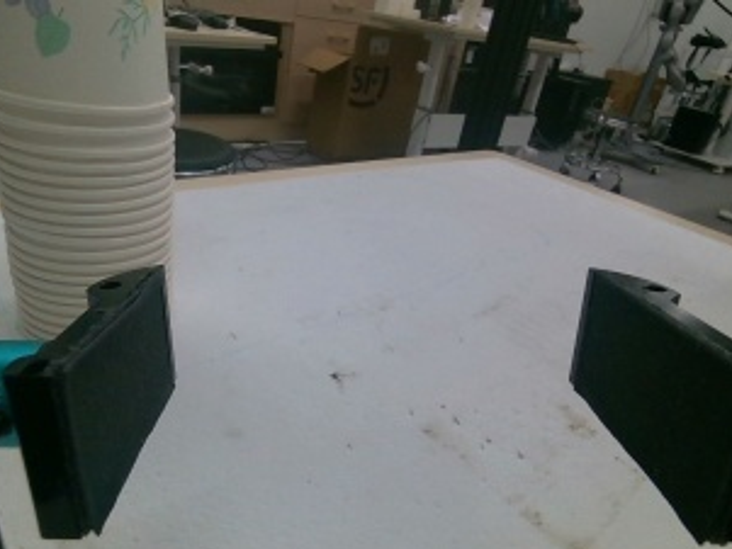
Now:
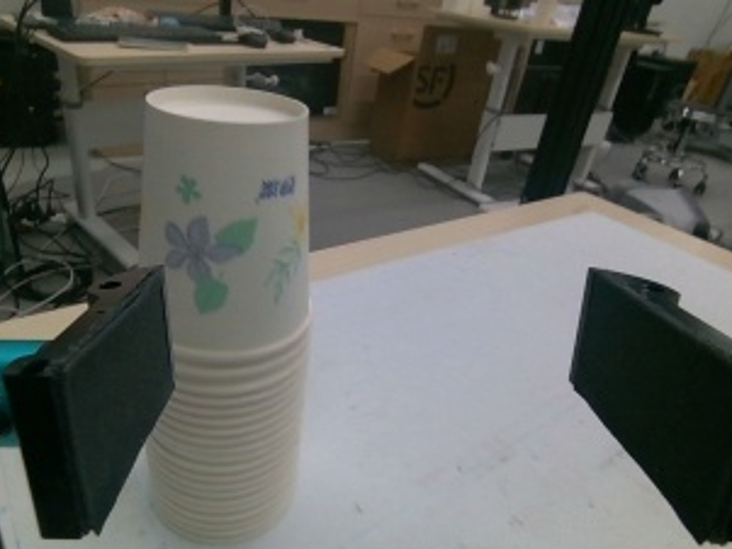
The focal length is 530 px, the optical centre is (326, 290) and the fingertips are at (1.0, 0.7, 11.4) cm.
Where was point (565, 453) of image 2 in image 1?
[443, 306]
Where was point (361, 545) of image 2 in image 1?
[232, 359]
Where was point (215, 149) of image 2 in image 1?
out of view
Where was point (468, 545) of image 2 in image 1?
[338, 362]
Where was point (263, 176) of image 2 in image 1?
out of view
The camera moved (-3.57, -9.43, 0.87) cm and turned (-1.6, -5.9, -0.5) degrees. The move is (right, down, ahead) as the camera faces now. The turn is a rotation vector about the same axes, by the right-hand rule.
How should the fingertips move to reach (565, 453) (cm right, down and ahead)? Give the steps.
In image 1: (443, 306)
Lens distortion: small
With the camera's turn undone = (443, 306) rotated by (1.6, 5.9, 0.5) degrees = (502, 293)
Shift in y = 293 - 453 = -160 px
Pixels from centre = 293 - 290 = 3 px
Depth = (focal length * move down - pixels from centre * move ahead) / shift = (530 * (-9.43) - 3 * 0.87) / (-160) = (-4997.9 - 2.61) / (-160) = -5000.51 / (-160) = 31.3 cm
Right of the camera = (x - centre x) * depth / focal length = (565 - 326) * 31.3 / 530 = 14.1 cm
Down from the camera = (y - centre y) * depth / focal length = (453 - 290) * 31.3 / 530 = 9.6 cm
From the fingertips = (right, down, depth) - fingertips = (14.1, 9.6, 31.3) - (1.0, 0.7, 11.4) = (13.1, 8.9, 19.9) cm
Would closing now pinch that exact spot? no
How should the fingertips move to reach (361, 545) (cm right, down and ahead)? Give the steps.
In image 1: (232, 359)
Lens distortion: small
With the camera's turn undone = (232, 359) rotated by (1.6, 5.9, 0.5) degrees = (287, 343)
Shift in y = 343 - 545 = -202 px
Pixels from centre = 343 - 290 = 53 px
Depth = (focal length * move down - pixels from centre * move ahead) / shift = (530 * (-9.43) - 53 * 0.87) / (-202) = (-4997.9 - 46.11) / (-202) = -5044.01 / (-202) = 25.0 cm
Right of the camera = (x - centre x) * depth / focal length = (361 - 326) * 25.0 / 530 = 1.7 cm
Down from the camera = (y - centre y) * depth / focal length = (545 - 290) * 25.0 / 530 = 12.0 cm
From the fingertips = (right, down, depth) - fingertips = (1.7, 12.0, 25.0) - (1.0, 0.7, 11.4) = (0.7, 11.3, 13.6) cm
Would closing now pinch that exact spot? no
